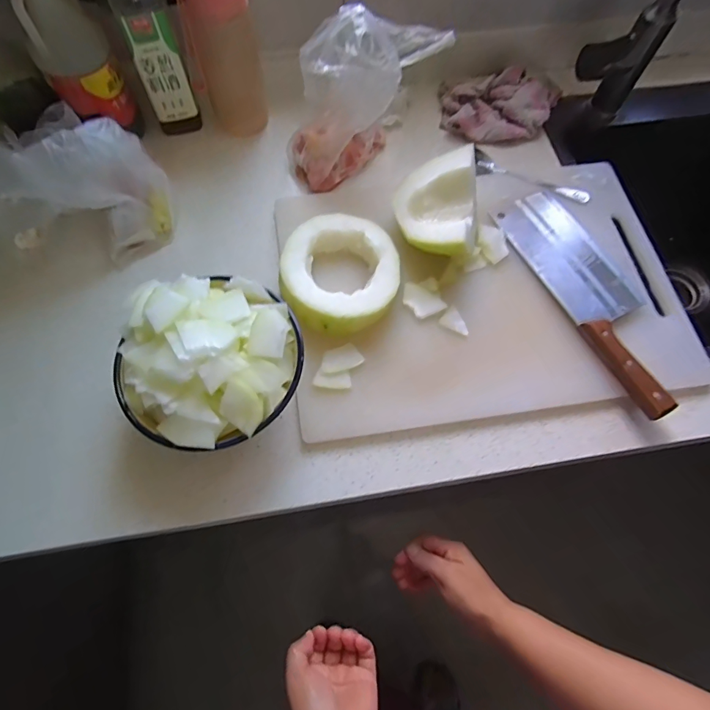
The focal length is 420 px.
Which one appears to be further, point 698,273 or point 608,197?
point 698,273

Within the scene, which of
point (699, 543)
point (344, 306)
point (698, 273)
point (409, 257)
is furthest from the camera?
point (699, 543)

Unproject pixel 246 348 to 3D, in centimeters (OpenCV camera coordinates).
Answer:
(-10.0, -0.6, 38.1)

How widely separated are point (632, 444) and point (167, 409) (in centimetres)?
47.0

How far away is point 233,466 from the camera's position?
42.6 centimetres

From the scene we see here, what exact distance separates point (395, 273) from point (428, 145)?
0.272 m

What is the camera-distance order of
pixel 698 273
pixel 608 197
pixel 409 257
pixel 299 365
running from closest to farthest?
pixel 299 365, pixel 409 257, pixel 608 197, pixel 698 273

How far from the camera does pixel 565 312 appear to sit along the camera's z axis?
49.2cm

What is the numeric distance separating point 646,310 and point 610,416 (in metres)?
0.139

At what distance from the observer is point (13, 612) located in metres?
0.741

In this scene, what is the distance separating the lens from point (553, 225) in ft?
1.781

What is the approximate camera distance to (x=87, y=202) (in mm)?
458

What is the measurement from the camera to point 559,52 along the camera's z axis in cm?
68.7

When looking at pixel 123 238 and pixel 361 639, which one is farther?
pixel 123 238

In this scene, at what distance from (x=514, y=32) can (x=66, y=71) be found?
630mm

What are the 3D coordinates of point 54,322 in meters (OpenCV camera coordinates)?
(-0.354, -0.038, 0.479)

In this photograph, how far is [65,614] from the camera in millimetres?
862

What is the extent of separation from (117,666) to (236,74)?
1.263 m

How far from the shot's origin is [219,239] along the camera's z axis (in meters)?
0.537

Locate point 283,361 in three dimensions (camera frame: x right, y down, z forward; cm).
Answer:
(-6.7, 0.7, 38.8)

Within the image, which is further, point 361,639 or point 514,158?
point 514,158

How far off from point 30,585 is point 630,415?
1.090m

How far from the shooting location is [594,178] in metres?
0.595
